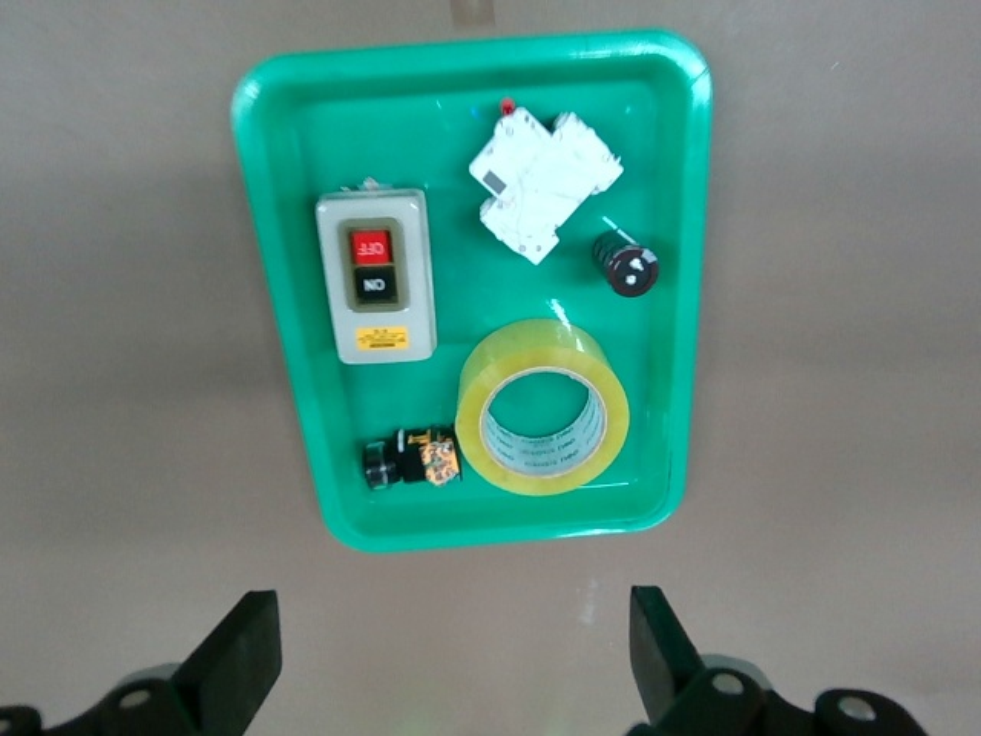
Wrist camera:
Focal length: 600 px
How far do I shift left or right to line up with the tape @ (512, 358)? 2.0 centimeters right
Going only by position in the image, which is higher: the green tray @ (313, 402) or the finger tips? The green tray @ (313, 402)
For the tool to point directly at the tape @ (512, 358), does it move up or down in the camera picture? Up
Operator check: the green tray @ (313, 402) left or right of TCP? Left
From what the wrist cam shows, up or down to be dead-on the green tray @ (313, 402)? Up
